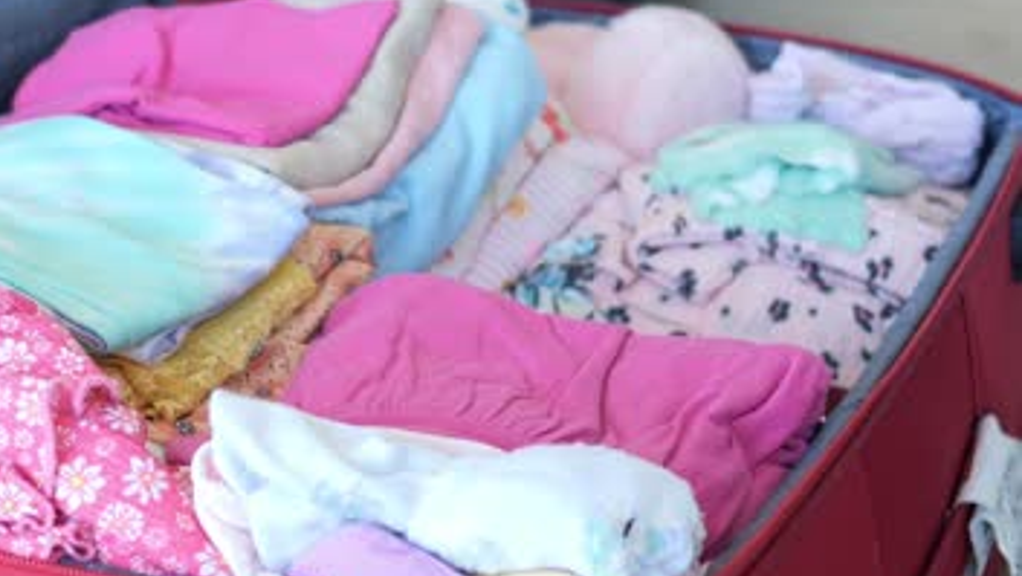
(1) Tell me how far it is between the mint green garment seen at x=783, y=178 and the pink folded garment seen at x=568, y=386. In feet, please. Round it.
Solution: 1 ft
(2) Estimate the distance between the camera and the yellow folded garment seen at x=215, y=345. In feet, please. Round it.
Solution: 5 ft
